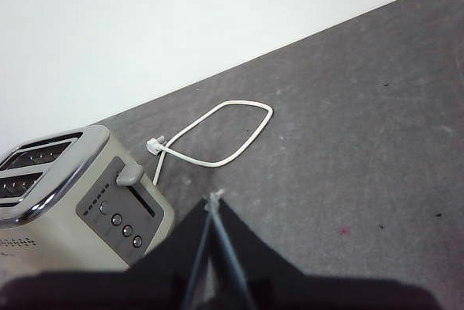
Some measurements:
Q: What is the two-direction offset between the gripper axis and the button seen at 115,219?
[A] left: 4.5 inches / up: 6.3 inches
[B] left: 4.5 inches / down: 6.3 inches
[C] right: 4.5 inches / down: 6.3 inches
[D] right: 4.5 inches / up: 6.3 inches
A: B
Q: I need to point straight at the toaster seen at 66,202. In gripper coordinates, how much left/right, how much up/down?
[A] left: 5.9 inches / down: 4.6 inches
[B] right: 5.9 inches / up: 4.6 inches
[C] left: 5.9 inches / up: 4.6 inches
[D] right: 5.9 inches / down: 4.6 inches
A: A
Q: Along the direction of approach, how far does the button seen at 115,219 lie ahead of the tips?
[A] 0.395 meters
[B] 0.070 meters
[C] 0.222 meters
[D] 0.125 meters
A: C
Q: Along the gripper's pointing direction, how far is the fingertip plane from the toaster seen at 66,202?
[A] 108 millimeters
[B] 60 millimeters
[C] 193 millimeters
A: C
